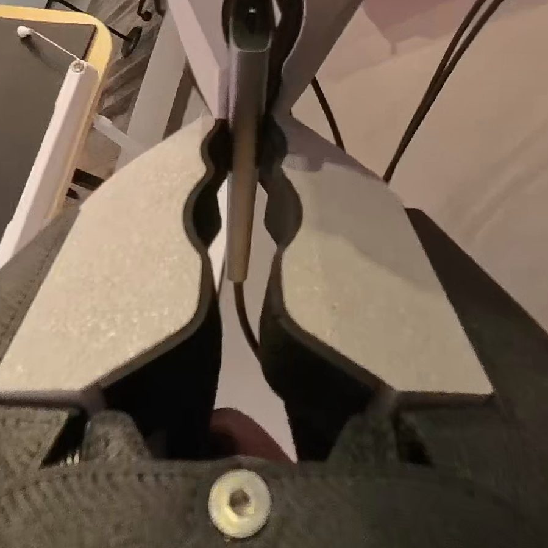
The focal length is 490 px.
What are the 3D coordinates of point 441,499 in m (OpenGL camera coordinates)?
(0.016, -0.021, -0.057)

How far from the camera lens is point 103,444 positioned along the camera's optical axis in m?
0.062

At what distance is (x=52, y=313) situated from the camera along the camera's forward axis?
0.245ft

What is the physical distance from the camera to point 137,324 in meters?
0.074

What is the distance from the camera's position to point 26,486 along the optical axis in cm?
5.5

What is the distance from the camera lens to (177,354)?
7.2cm

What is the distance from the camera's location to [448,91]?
325mm

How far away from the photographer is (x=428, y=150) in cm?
32.8

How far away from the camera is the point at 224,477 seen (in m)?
0.057

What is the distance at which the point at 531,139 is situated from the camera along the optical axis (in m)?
0.279
